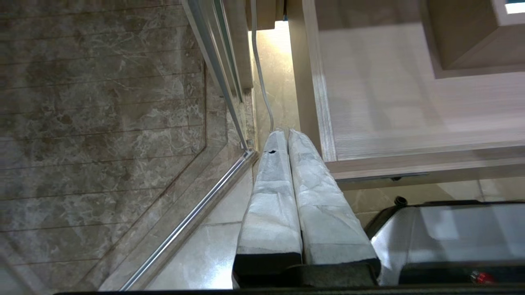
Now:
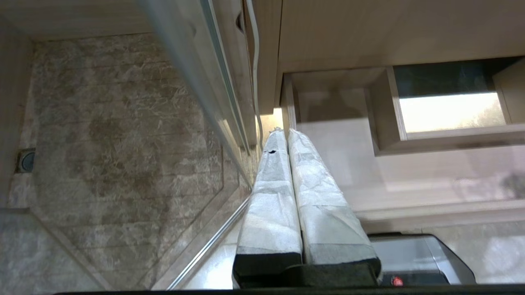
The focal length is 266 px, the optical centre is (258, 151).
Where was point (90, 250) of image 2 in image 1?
[17, 234]
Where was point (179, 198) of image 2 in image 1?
[144, 161]
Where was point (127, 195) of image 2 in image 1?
[73, 158]
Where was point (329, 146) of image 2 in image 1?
[361, 64]
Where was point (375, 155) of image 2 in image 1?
[436, 76]
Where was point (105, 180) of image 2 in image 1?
[45, 139]
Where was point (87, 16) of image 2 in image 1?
out of view
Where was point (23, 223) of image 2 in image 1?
out of view
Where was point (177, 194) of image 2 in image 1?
[142, 156]
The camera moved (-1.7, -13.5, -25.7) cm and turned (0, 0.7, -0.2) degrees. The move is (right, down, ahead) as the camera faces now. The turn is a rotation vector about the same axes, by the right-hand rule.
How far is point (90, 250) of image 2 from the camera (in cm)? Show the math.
Same point in image 1: (17, 234)
Lens distortion: small
Without the rotation = (17, 234) rotated by (0, -0.7, 0.2) degrees = (11, 234)
Parallax in x = 11 − 90 = -79 px
Pixels from centre = 11 − 258 = -247 px
Depth = (focal length × move right − pixels from centre × move ahead) / parallax = (266 × (-1.7) − (-247) × (-25.7)) / (-79) = (-452.2 − 6347.9) / (-79) = -6800.1 / (-79) = 86.1 cm
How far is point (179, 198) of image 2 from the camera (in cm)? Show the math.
Same point in image 1: (144, 161)
Lens distortion: small
Without the rotation = (144, 161) rotated by (0, -0.7, 0.2) degrees = (140, 161)
Parallax in x = 140 − 179 = -39 px
Pixels from centre = 140 − 258 = -118 px
Depth = (focal length × move right − pixels from centre × move ahead) / parallax = (266 × (-1.7) − (-118) × (-25.7)) / (-39) = (-452.2 − 3032.6) / (-39) = -3484.8 / (-39) = 89.4 cm
